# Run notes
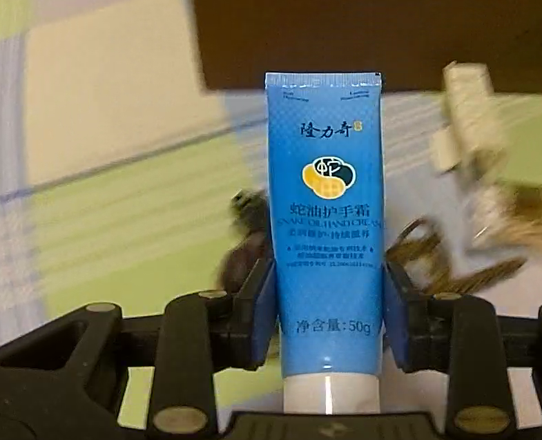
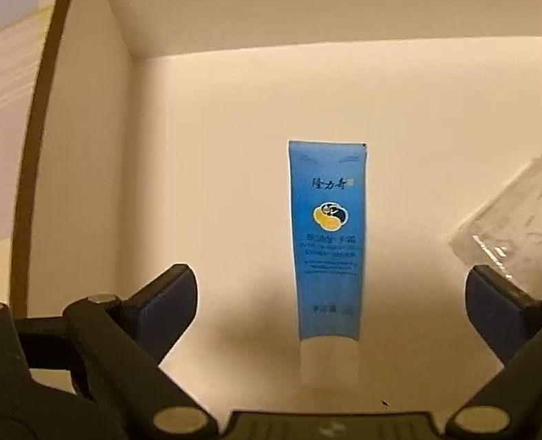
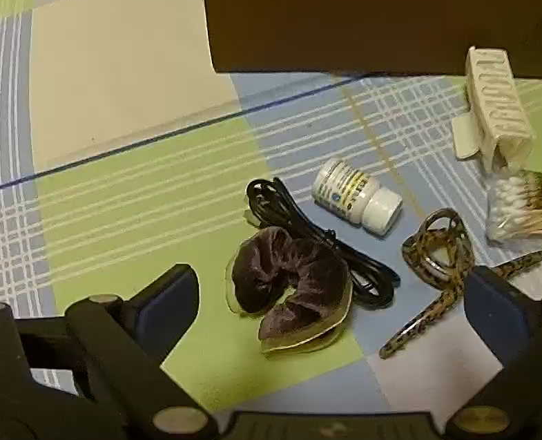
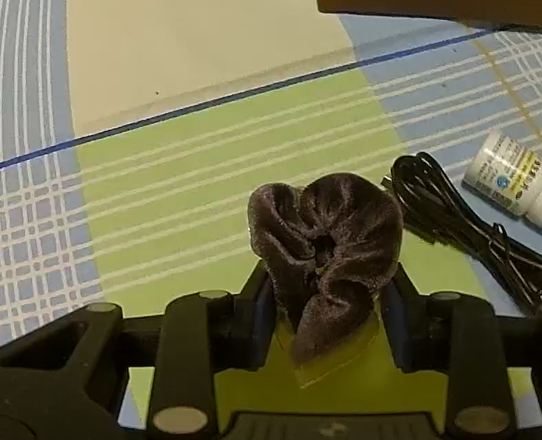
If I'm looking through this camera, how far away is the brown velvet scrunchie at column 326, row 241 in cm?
I'd estimate 13.9 cm.
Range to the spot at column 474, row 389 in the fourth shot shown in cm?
About 6.9 cm from the camera.
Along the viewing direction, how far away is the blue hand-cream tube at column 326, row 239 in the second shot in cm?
I'd say 26.5 cm.
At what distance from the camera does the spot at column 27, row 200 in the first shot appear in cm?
Maybe 31.2 cm.
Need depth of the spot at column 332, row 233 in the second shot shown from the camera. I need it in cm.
Close to 26.6 cm.
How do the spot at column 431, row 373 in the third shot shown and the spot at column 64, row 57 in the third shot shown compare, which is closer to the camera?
The spot at column 431, row 373 in the third shot shown is closer.
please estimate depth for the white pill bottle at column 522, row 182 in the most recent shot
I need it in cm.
Depth: 19.0 cm.
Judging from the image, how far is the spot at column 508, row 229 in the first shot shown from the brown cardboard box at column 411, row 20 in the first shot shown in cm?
About 14.2 cm, straight-line.
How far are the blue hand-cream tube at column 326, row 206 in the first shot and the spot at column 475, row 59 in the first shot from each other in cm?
The distance is about 24.8 cm.
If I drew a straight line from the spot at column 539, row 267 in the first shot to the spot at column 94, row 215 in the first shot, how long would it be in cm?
That's roughly 27.5 cm.
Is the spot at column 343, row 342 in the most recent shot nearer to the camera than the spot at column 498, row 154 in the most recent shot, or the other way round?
The spot at column 343, row 342 in the most recent shot is closest.
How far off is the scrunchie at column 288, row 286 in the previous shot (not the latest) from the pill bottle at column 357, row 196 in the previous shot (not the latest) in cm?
The distance is about 6.4 cm.
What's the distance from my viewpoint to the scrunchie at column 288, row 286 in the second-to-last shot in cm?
Approximately 24.1 cm.
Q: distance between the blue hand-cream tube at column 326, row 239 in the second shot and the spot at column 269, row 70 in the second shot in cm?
Somewhere around 12.1 cm.
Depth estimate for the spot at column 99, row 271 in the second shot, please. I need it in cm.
Estimated at 23.9 cm.
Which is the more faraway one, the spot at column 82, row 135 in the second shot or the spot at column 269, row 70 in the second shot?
The spot at column 269, row 70 in the second shot, it's more distant.
